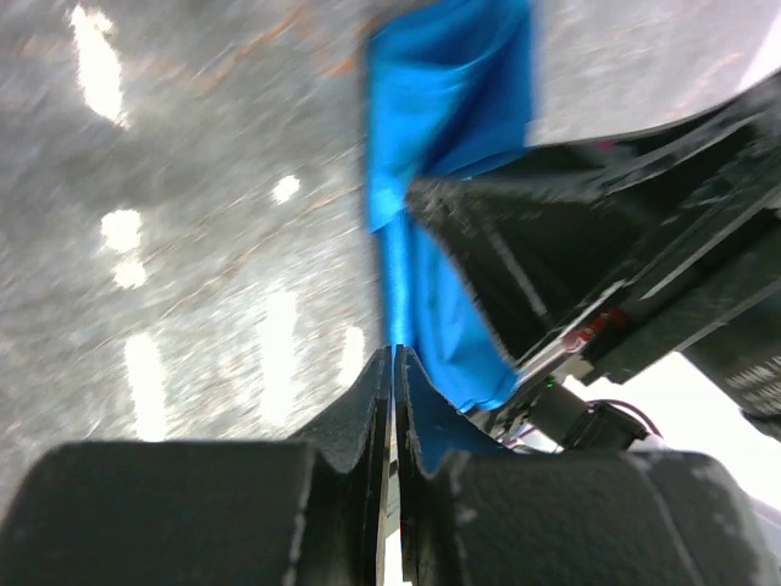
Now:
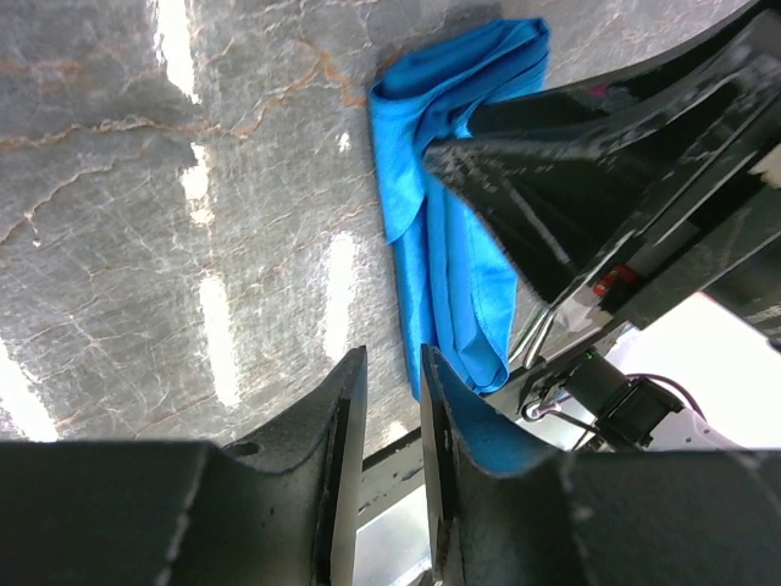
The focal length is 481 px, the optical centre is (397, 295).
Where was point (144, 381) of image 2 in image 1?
[72, 400]
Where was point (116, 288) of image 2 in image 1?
[39, 271]
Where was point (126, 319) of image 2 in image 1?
[48, 315]
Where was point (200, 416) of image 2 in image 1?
hidden
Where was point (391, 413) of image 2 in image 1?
hidden
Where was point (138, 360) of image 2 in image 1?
[65, 371]
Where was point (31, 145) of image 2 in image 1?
out of view
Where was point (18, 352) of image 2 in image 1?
out of view
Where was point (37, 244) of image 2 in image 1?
out of view
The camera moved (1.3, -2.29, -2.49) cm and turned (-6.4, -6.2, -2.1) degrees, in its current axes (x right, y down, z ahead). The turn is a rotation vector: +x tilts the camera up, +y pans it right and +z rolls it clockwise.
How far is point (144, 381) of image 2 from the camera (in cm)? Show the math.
Match in image 1: (72, 400)
Lens distortion: small
Without the rotation = (72, 400) rotated by (6.4, 6.2, 2.1) degrees = (145, 330)
Shift in y = 330 - 381 = -51 px
Pixels from centre = 330 - 295 = 35 px
Depth = (focal length * move down - pixels from centre * move ahead) / shift = (481 * (-2.29) - 35 * (-2.49)) / (-51) = (-1101.49 - (-87.15)) / (-51) = -1014.34 / (-51) = 19.9 cm
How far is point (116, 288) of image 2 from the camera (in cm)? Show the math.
Match in image 1: (39, 271)
Lens distortion: small
Without the rotation = (39, 271) rotated by (6.4, 6.2, 2.1) degrees = (112, 209)
Shift in y = 209 - 288 = -79 px
Pixels from centre = 209 - 295 = -86 px
Depth = (focal length * move down - pixels from centre * move ahead) / shift = (481 * (-2.29) - (-86) * (-2.49)) / (-79) = (-1101.49 - 214.14) / (-79) = -1315.63 / (-79) = 16.7 cm
